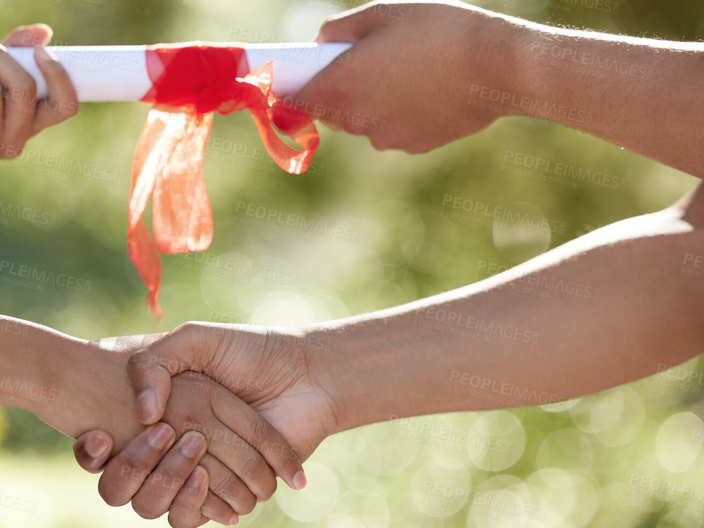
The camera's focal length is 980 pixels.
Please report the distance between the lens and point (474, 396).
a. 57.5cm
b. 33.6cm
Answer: a
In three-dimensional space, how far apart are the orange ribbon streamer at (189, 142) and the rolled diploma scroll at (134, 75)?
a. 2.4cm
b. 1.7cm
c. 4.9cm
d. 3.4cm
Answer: c
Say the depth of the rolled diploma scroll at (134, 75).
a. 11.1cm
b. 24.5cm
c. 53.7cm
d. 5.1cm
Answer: c
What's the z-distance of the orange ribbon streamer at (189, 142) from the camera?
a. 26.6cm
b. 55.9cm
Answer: b
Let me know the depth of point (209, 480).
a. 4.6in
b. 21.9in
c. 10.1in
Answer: b
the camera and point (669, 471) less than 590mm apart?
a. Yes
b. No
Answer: b
